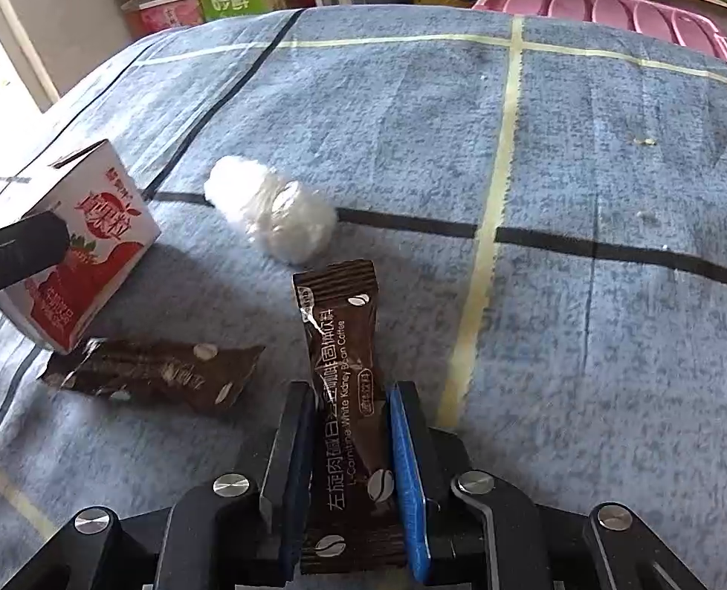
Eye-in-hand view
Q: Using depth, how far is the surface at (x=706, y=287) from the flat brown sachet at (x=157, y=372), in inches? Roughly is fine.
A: 7 inches.
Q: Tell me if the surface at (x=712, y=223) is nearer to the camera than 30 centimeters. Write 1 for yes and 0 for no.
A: 1
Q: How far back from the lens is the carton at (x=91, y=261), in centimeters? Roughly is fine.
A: 15 centimeters.
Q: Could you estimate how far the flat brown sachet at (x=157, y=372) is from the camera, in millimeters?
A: 136 millimeters.
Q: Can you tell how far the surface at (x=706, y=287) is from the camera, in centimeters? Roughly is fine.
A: 13 centimeters.
